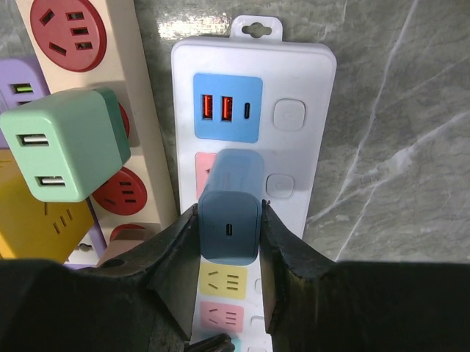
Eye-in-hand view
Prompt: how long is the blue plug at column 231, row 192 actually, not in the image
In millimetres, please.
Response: about 56 mm

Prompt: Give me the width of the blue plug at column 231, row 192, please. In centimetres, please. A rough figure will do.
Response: about 3 cm

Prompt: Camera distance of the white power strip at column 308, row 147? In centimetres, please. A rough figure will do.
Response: about 15 cm

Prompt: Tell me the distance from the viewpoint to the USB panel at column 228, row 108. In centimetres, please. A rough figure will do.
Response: about 15 cm

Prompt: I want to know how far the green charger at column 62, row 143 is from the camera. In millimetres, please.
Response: about 108 mm

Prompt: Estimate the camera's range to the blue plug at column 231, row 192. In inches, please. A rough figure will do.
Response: about 5 in

